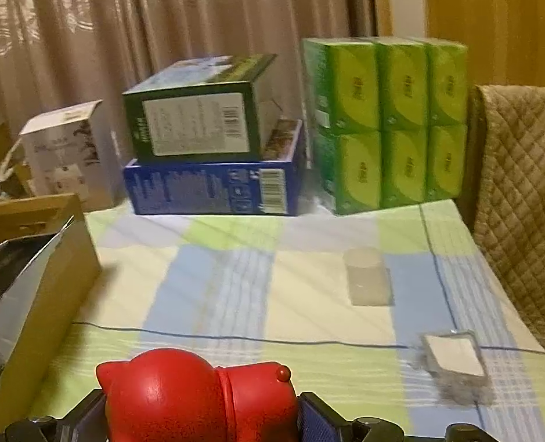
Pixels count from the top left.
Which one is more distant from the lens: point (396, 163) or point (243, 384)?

Point (396, 163) is the farther one.

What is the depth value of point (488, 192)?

Depth: 73.0 cm.

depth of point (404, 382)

Around 39.6 cm.

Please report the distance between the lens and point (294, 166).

Depth: 66.4 cm.

